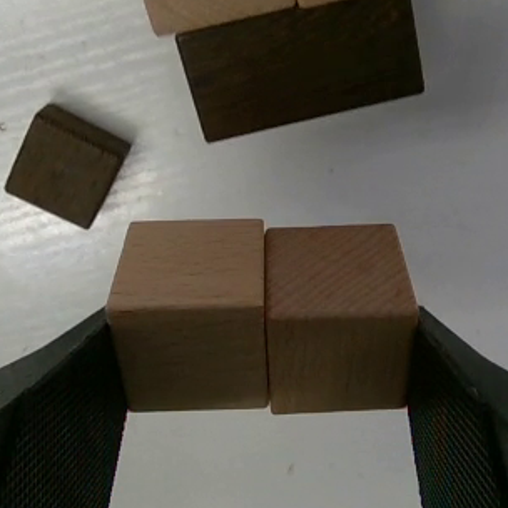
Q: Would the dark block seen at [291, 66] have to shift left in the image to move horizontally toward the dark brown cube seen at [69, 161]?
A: yes
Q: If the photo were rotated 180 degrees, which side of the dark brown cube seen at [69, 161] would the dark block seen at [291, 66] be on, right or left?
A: left
